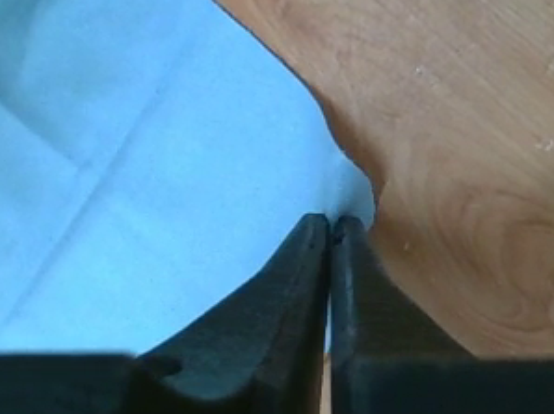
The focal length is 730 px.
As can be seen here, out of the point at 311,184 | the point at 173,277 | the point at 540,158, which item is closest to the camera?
the point at 540,158

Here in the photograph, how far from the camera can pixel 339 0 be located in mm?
142

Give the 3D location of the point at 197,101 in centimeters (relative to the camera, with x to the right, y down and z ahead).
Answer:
(-1.7, -2.4, 16.2)

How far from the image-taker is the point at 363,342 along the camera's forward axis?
8.4 centimetres

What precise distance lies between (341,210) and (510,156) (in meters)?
0.037

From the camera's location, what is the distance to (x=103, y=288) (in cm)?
18.6

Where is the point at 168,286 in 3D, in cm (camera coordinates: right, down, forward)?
(-2.5, 1.8, 17.7)

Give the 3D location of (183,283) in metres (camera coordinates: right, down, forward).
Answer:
(-0.021, 0.017, 0.175)

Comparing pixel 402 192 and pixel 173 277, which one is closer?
pixel 402 192

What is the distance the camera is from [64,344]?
0.644ft

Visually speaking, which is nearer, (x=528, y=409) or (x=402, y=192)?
(x=528, y=409)

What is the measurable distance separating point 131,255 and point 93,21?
0.183ft

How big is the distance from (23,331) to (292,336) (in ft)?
0.438

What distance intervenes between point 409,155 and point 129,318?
0.274 ft

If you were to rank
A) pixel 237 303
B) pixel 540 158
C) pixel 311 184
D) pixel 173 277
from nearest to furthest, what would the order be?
1. pixel 237 303
2. pixel 540 158
3. pixel 311 184
4. pixel 173 277

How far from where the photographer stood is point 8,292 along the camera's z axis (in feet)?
0.660

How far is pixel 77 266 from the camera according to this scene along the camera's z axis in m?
0.188

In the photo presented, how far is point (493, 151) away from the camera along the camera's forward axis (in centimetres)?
13.5

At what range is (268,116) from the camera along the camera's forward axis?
0.155 metres

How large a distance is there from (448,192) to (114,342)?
0.095m

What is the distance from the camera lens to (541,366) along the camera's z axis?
33mm

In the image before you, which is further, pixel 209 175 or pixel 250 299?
pixel 209 175
